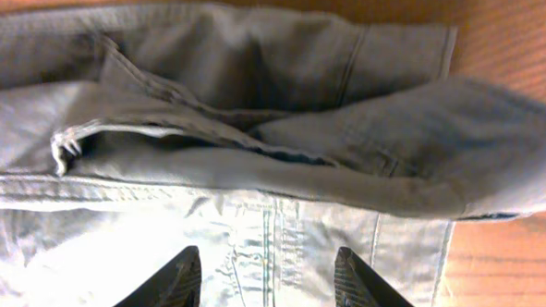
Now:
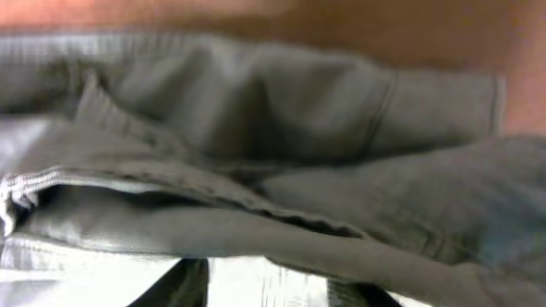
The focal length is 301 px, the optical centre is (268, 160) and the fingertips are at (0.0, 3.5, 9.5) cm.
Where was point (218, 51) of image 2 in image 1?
[219, 16]
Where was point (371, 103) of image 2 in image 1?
[344, 53]
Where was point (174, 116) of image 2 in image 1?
[184, 74]
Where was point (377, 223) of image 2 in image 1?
[348, 154]
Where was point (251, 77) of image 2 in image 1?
[247, 37]
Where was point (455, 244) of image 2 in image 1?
[405, 165]
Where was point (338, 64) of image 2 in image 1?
[317, 21]
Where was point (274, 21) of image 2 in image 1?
out of view
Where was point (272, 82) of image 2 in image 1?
[264, 41]
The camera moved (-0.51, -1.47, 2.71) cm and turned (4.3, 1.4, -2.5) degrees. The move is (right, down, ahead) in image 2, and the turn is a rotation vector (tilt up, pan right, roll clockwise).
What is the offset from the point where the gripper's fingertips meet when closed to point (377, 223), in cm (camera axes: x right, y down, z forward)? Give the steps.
Same point in image 1: (348, 154)
Lens distortion: small
Corrected for the turn = (348, 154) rotated by (-4.3, -1.4, 2.5) degrees = (340, 180)
Disparity in y = 180 − 223 = -43 px
Pixels from centre = 180 − 160 = 20 px
Depth = (focal length × move down − pixels from centre × move ahead) ÷ disparity = (301 × (-1.47) − 20 × 2.71) ÷ (-43) = (-442.47 − 54.2) ÷ (-43) = -496.67 ÷ (-43) = 11.6 cm
Right of the camera = (x − centre x) × depth ÷ focal length = (377 − 268) × 11.6 ÷ 301 = 4.2 cm
Down from the camera = (y − centre y) × depth ÷ focal length = (223 − 160) × 11.6 ÷ 301 = 2.4 cm
From the fingertips = (right, down, depth) − fingertips = (4.2, 2.4, 11.6) − (0.0, 3.5, 9.5) = (4.2, -1.1, 2.1) cm
Between the fingers? no
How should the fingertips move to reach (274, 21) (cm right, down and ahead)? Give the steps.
Same point in image 1: out of view, so can't triangulate
Estimated depth ≈ 12.8 cm
Right of the camera = (x − centre x) × depth ÷ focal length = (274 − 268) × 12.8 ÷ 301 = 0.3 cm
Down from the camera = (y − centre y) × depth ÷ focal length = (21 − 160) × 12.8 ÷ 301 = -5.9 cm
From the fingertips = (right, down, depth) − fingertips = (0.3, -5.9, 12.8) − (0.0, 3.5, 9.5) = (0.3, -9.4, 3.3) cm
Between the fingers? no
